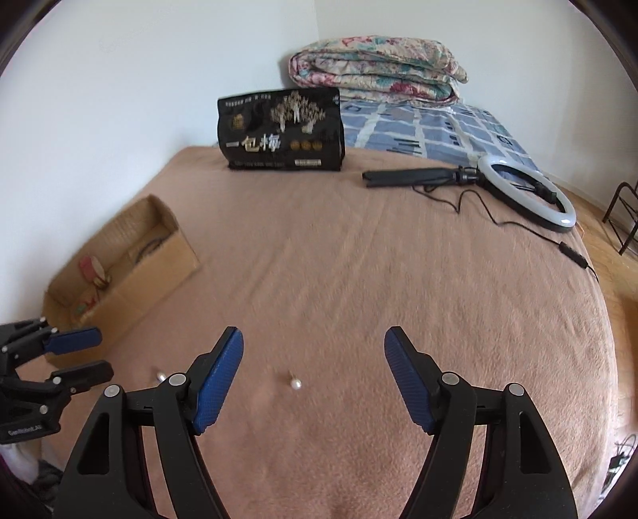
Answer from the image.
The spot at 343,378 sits 7 inches from the camera.
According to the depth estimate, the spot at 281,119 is 14 inches from the camera.
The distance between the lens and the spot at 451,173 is 14 inches.
